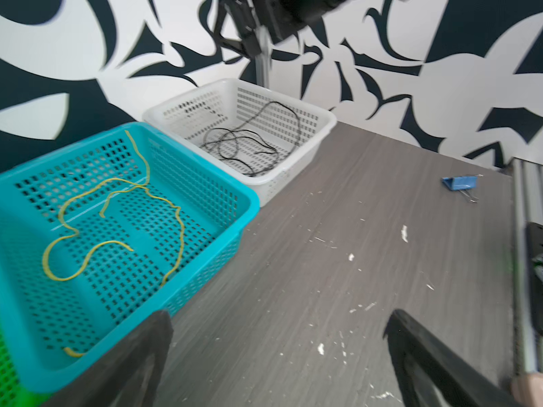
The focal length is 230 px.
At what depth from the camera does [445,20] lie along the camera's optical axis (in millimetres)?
459

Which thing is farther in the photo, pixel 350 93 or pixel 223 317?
pixel 350 93

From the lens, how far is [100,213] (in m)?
0.421

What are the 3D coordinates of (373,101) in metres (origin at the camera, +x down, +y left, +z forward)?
(-0.271, -0.290, 0.635)

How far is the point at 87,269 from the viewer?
0.351 meters

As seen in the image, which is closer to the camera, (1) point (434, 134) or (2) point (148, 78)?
(2) point (148, 78)

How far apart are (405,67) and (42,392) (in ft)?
2.519

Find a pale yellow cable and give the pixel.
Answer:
[118,180]

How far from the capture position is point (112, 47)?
0.436 meters

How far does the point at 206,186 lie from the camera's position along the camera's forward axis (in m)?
0.380

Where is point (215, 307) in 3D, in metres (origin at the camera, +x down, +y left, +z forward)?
(0.135, 0.077, 0.322)

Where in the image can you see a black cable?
(234, 132)

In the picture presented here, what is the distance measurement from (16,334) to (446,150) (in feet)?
2.711

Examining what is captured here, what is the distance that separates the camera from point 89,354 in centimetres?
19.7

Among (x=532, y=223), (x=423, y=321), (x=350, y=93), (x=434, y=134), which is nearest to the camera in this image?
(x=423, y=321)

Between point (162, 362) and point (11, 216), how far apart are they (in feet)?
1.324

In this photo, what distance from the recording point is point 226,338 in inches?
11.65

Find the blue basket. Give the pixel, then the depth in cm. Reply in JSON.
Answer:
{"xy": [248, 201], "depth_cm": 32.3}

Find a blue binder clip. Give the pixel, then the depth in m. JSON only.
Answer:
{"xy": [460, 182], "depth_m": 0.457}

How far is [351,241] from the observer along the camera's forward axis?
392 millimetres

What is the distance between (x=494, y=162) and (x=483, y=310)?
41.7 cm
